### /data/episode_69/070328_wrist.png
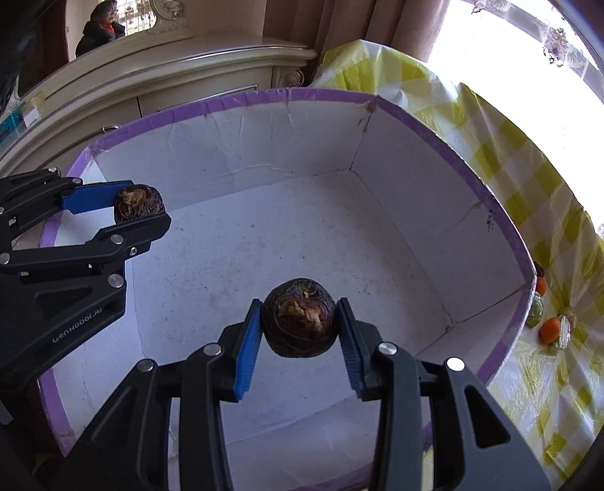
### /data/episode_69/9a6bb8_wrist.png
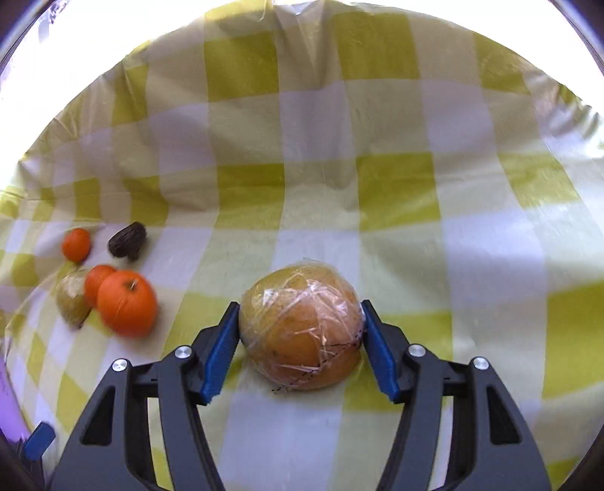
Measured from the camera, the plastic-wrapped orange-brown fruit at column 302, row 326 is 87 mm away.
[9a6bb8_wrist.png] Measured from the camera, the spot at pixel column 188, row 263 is 164 mm away.
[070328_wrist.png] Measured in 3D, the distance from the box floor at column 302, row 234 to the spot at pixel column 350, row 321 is 150 mm.
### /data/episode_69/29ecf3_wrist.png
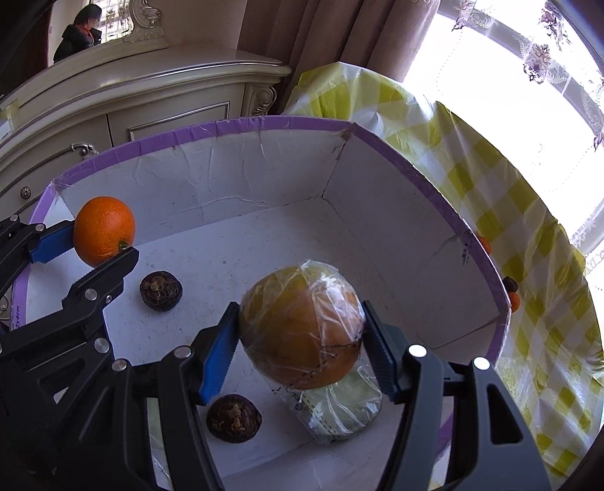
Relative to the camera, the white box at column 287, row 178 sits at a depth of 252 mm.
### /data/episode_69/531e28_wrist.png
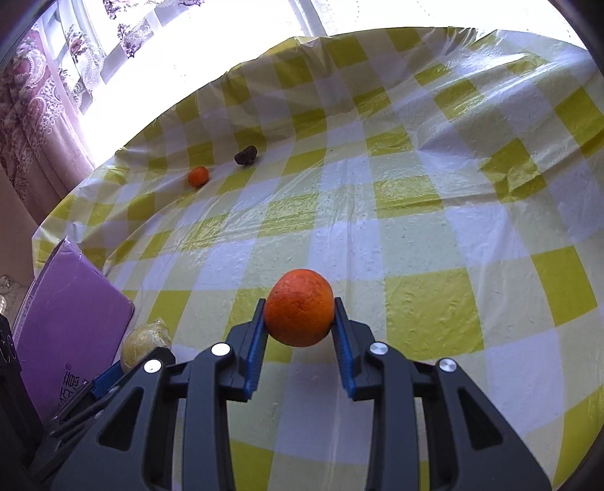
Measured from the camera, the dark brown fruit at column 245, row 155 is 349 mm away.
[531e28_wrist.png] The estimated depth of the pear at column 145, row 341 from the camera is 124 mm.
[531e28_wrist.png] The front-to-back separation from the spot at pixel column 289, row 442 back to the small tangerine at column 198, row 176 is 283 mm.
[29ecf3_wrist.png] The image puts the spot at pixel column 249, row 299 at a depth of 105 mm.
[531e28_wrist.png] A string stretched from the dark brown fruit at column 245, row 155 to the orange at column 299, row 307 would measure 321 mm.
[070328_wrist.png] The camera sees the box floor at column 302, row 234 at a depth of 238 mm.
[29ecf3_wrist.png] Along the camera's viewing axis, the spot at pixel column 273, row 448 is 137 mm out.
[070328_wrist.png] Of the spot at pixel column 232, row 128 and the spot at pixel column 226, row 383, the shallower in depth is the spot at pixel column 226, row 383.
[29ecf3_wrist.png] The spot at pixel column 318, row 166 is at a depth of 257 mm.
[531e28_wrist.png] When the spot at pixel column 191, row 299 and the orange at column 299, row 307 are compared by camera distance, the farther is the spot at pixel column 191, row 299.
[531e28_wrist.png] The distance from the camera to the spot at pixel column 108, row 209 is 358 mm.
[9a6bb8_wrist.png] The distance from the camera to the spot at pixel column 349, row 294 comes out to 101 mm.
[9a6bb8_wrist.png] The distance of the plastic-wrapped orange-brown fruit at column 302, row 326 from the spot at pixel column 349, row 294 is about 27 mm.
